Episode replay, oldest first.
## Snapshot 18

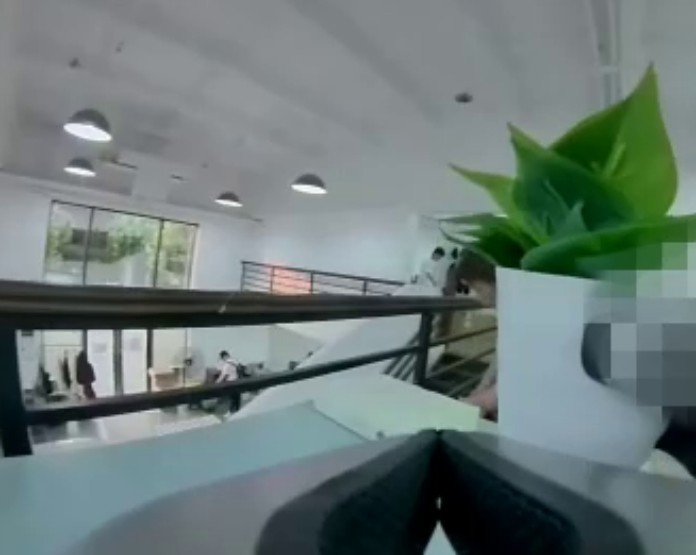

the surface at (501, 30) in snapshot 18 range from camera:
2.52 metres.
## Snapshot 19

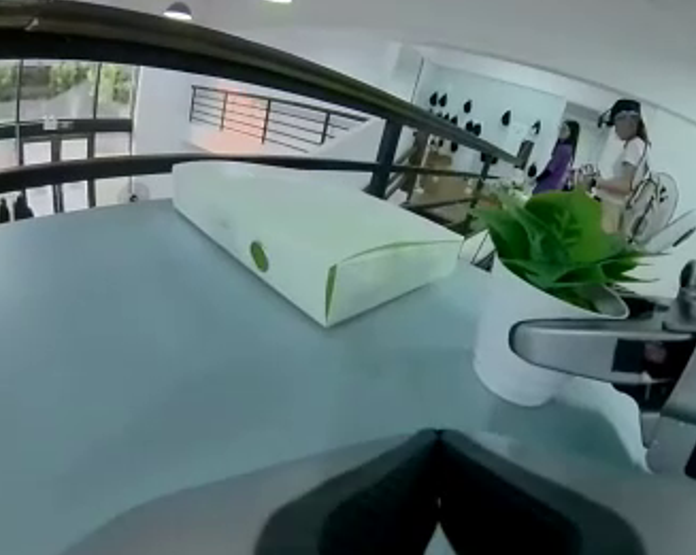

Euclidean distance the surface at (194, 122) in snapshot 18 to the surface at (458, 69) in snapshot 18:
4.84 metres.
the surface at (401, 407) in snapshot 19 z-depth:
0.21 metres.
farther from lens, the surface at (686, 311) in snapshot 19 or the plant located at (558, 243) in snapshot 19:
The plant located at (558, 243) in snapshot 19.
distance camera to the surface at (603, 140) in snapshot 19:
3.89 metres.
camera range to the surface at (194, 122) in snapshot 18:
5.70 metres.
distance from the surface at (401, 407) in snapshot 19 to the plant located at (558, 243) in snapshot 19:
0.16 metres.
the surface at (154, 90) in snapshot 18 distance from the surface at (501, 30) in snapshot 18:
5.16 metres.
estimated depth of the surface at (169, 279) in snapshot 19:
0.29 metres.
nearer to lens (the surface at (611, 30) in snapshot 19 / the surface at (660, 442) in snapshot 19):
The surface at (660, 442) in snapshot 19.
